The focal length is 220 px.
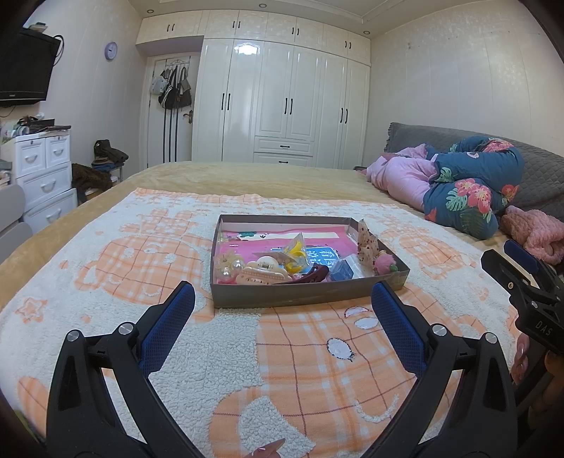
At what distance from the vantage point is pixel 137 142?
2.599 m

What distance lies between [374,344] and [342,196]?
0.755 metres

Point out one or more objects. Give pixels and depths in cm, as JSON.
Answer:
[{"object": "white wardrobe", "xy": [282, 105], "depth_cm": 247.0}, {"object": "dotted bow", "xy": [366, 241], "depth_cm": 35.7}, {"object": "pink pom-pom", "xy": [382, 262], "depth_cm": 30.1}, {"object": "blue packet", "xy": [340, 269], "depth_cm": 30.0}, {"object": "shallow brown box", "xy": [300, 296], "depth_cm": 26.3}, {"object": "blanket", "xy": [105, 267], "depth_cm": 26.3}]

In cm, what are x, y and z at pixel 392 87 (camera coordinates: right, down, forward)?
(140.6, -174.4, 209.6)

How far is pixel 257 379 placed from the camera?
15.7 cm

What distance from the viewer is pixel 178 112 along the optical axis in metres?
2.626

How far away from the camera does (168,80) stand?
236.4 centimetres

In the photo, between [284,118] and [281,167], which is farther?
[284,118]

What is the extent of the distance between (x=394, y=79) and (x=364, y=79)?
58.5 cm

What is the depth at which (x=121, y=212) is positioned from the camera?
1.524 feet

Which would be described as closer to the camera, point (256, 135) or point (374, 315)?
point (374, 315)

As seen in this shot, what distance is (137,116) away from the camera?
7.875 feet

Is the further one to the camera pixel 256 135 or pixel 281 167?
pixel 256 135

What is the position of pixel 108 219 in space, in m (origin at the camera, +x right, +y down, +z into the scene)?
(-0.430, -0.013, 0.412)

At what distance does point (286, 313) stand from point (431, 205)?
77.0 cm

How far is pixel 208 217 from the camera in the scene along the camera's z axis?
1.675ft

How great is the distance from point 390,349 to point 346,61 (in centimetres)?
335.1

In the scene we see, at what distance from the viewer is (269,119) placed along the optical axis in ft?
8.253
